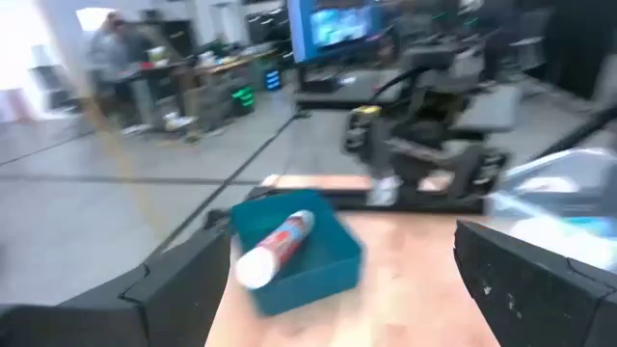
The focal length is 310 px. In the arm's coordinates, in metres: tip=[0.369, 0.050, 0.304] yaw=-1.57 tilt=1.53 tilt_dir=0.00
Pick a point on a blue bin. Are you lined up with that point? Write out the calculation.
Blue bin: pixel (320, 271)
Spot straight below the gripper: below the image
Error right in the image ≈ -0.020 m
Error up in the image ≈ 0.271 m
Image right, in the arm's axes = (cos(yaw), sin(yaw)) = (cos(-1.57), sin(-1.57)) = (0.001, -1.000)
Image up, in the arm's axes = (-sin(yaw), cos(yaw)) = (1.000, 0.001)
Move = error right × image right + error up × image up = -0.020 × (0.001, -1.000) + 0.271 × (1.000, 0.001) = (0.271, 0.020) m
Target = tip + move = (0.369, 0.050) + (0.271, 0.020) = (0.640, 0.070) m
Length of the move = √(0.271² + 0.020²) = 0.272 m
Lined up (within 0.02 m)? 0.272 ≥ 0.02, so no
